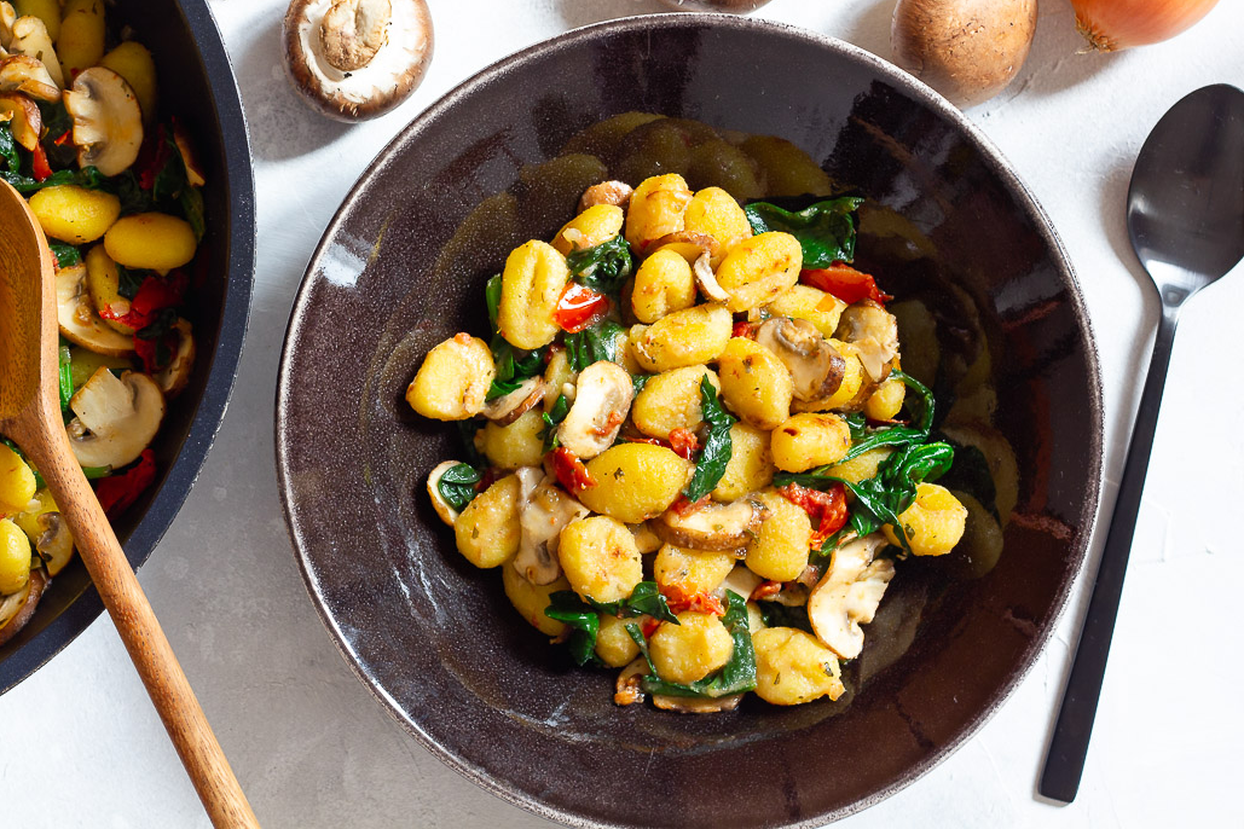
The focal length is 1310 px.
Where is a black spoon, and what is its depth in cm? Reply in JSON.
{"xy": [1180, 259], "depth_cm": 37.4}
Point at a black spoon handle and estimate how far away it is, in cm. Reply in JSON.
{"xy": [1106, 586], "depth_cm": 36.8}
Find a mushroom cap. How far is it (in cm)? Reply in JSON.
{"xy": [381, 65], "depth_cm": 34.7}
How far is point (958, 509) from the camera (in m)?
0.330
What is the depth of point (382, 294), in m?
0.329
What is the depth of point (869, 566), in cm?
33.7
